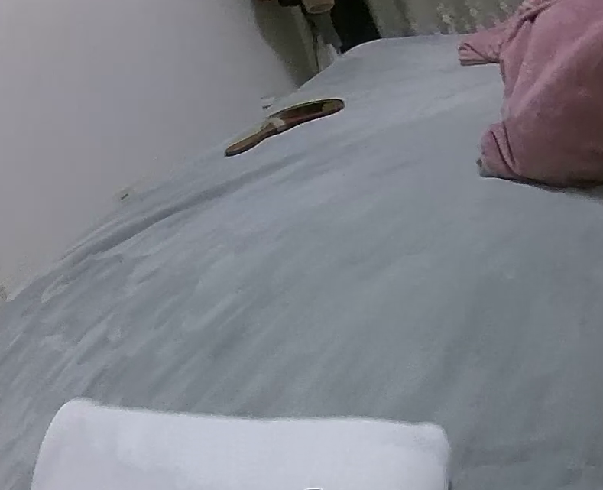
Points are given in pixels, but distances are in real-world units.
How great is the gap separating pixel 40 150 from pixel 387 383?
133.0 centimetres

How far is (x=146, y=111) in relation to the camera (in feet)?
5.54

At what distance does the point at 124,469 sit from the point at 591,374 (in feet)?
0.65

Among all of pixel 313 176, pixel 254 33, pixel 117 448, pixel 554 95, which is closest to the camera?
pixel 117 448

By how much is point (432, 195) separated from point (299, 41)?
88.32 inches

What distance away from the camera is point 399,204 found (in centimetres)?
44.8

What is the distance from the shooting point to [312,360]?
294mm

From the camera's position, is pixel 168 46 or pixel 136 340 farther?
pixel 168 46

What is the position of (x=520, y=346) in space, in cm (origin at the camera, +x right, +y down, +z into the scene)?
(10.1, 4.5, 24.8)

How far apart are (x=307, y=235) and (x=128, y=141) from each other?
51.91 inches

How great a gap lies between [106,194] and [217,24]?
2.951ft

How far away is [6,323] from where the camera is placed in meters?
0.48

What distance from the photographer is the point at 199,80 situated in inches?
75.91

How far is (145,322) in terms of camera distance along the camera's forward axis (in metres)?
0.40

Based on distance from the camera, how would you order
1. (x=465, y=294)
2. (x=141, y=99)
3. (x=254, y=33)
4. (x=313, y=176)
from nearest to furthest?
(x=465, y=294)
(x=313, y=176)
(x=141, y=99)
(x=254, y=33)

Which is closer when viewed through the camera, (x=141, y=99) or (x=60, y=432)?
(x=60, y=432)

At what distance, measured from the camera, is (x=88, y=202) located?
4.790 feet

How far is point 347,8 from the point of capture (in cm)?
227.2

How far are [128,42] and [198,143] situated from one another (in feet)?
1.42

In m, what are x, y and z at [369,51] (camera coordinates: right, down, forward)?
(0.159, -0.491, 1.369)

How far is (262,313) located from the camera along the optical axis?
0.35 m

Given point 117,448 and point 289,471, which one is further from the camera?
point 117,448

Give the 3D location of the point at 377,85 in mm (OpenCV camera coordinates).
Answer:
(132, -297, 1019)
